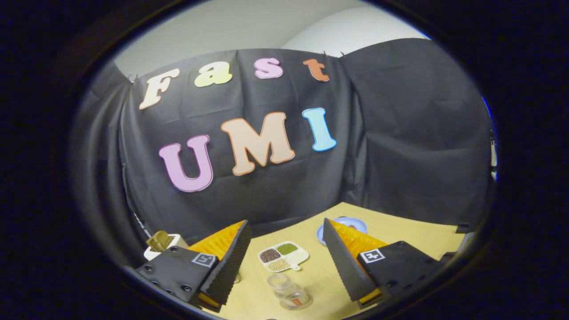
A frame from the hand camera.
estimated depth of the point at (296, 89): 72.8 cm
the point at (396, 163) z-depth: 70.3 cm
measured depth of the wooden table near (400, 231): 36.5 cm
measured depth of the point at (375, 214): 53.9 cm
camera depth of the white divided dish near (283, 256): 38.6 cm
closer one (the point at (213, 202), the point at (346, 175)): the point at (213, 202)
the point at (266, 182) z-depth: 70.1 cm
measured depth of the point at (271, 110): 68.9 cm
